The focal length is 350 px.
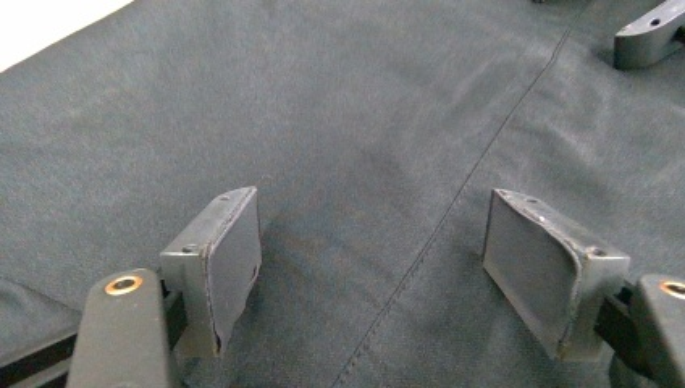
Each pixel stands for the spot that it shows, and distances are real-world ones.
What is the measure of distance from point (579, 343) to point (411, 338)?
5.0cm

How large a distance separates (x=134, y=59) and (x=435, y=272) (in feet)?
0.513

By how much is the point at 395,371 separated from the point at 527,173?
94mm

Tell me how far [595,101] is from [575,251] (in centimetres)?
12.7

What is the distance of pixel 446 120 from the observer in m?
0.153

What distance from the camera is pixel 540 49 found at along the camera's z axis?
0.176 metres

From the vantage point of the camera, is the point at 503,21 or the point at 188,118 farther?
the point at 503,21

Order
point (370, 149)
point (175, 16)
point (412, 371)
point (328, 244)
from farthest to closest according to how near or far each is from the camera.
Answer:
1. point (175, 16)
2. point (370, 149)
3. point (328, 244)
4. point (412, 371)

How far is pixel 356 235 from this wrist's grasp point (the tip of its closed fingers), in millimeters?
14

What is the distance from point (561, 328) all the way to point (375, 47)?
0.147 m

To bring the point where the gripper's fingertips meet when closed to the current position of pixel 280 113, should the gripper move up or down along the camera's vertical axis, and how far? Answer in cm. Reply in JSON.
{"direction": "up", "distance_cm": 4.2}

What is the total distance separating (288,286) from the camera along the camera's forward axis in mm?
109

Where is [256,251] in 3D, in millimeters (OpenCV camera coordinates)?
(-23, 15, 93)

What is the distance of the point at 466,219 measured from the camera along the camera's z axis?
0.408 ft

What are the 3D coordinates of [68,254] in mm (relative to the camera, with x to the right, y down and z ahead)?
(-90, 20, 115)

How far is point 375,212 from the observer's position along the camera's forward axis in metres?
0.129

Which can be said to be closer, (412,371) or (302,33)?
(412,371)

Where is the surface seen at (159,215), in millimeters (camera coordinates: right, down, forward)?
(-63, 7, 120)

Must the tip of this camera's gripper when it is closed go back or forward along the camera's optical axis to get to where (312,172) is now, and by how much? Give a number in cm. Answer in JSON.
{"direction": "forward", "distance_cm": 2.3}

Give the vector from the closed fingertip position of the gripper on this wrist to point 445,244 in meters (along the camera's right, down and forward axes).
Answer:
(0.026, 0.010, 0.009)

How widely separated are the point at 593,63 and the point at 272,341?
0.614 feet

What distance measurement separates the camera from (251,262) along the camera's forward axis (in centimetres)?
8.9

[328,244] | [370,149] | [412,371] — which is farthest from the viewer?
[370,149]

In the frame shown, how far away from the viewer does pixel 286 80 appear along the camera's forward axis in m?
0.157

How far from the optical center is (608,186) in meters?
0.137

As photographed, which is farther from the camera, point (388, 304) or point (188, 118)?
point (188, 118)

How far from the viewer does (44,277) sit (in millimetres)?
98
